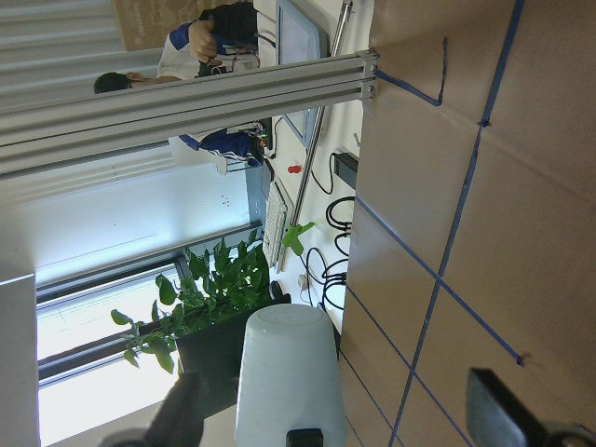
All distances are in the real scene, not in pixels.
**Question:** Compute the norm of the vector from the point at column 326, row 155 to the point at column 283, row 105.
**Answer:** I get 0.455 m.

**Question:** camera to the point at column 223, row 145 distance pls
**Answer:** 1.733 m from the camera.

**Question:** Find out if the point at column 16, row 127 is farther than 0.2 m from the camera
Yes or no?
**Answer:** Yes.

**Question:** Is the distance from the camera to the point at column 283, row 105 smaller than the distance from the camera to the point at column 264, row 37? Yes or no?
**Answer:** Yes.

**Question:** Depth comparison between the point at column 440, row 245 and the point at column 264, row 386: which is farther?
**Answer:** The point at column 440, row 245 is the more distant one.

